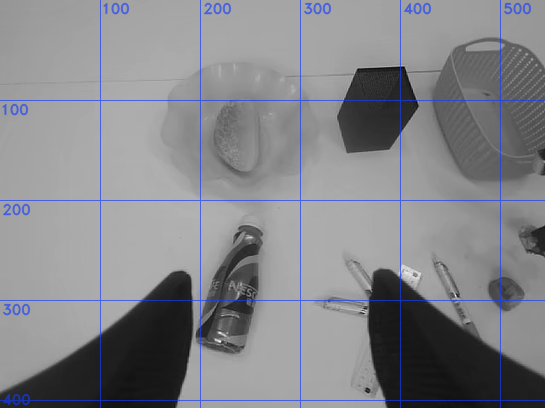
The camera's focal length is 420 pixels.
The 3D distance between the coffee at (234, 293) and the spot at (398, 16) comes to 0.62 meters.
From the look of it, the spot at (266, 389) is 0.49 meters from the camera.
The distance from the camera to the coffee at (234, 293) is 0.47 meters.
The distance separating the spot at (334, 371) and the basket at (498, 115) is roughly 0.50 meters.
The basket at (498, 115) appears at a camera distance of 0.71 meters.
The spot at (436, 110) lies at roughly 0.70 meters from the camera.
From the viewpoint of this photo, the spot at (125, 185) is 0.58 meters away.
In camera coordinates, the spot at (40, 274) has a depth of 0.52 meters.
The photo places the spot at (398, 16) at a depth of 0.80 meters.
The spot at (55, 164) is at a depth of 0.59 meters.
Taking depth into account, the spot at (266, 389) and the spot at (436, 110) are 0.50 meters apart.
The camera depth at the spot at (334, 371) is 0.50 meters.
